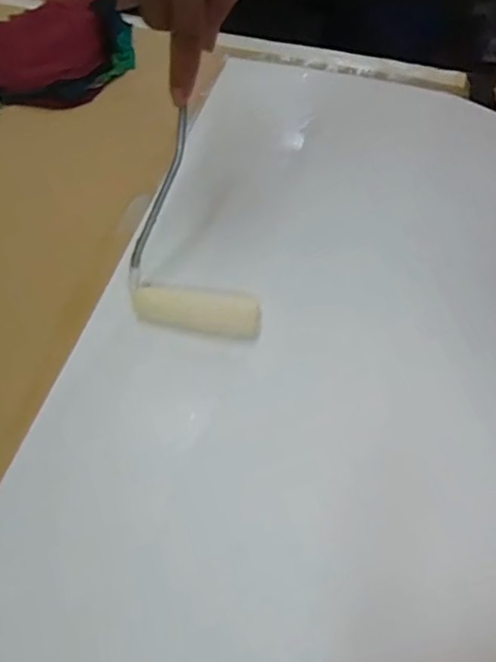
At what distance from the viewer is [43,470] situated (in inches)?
13.88

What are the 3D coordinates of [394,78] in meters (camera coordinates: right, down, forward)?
(0.161, -0.281, 0.561)

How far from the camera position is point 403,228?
1.884 feet

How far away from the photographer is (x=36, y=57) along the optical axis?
0.554 metres

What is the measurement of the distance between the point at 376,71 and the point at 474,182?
0.167 m

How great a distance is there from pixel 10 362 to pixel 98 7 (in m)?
0.446

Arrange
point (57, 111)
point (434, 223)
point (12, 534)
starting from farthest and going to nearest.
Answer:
point (434, 223) → point (57, 111) → point (12, 534)

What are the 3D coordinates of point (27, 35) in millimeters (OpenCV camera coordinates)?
(-268, -361, 582)

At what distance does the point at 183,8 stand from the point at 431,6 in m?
0.523

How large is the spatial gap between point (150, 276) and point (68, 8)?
42.4 centimetres

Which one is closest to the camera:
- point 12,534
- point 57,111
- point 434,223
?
point 12,534

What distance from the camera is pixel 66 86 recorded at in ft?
1.758

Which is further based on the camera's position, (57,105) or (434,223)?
(434,223)

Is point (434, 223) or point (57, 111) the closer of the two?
point (57, 111)

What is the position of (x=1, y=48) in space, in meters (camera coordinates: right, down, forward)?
(-0.291, -0.335, 0.564)

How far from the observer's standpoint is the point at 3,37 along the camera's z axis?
1.918 ft

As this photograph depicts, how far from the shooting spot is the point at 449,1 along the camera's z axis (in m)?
0.670

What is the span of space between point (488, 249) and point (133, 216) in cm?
40.0

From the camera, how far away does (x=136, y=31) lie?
0.599 meters

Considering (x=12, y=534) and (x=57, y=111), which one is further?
(x=57, y=111)

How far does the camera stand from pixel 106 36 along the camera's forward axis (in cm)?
56.1

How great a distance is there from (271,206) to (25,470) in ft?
1.061

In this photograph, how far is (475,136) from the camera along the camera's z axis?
57.6cm
